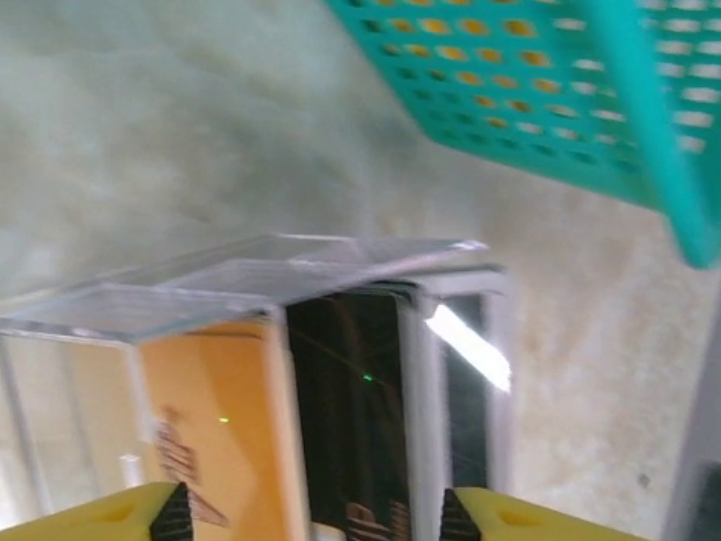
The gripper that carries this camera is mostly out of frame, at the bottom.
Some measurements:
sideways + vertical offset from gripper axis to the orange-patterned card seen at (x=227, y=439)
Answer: left by 2.1 cm, down by 2.0 cm
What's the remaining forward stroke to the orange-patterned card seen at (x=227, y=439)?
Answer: ~4.2 cm
